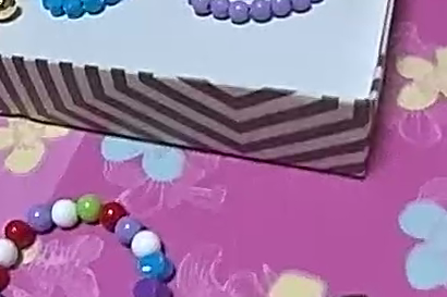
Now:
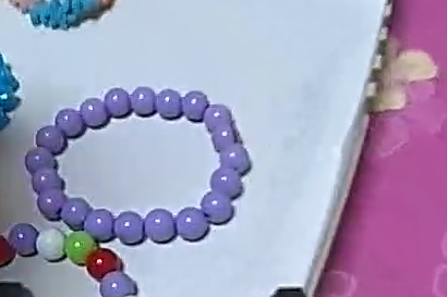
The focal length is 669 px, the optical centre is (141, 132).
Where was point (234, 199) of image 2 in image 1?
out of view
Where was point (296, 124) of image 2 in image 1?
out of view
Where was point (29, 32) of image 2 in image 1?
out of view
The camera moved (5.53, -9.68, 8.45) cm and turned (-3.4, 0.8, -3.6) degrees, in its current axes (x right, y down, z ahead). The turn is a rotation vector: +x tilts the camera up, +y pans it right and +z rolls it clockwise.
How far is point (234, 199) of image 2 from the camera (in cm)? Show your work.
Same point in image 1: out of view, so can't triangulate
Estimated depth ~ 20.5 cm
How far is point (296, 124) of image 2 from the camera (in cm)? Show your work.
Same point in image 1: out of view, so can't triangulate
Estimated depth ~ 21.9 cm
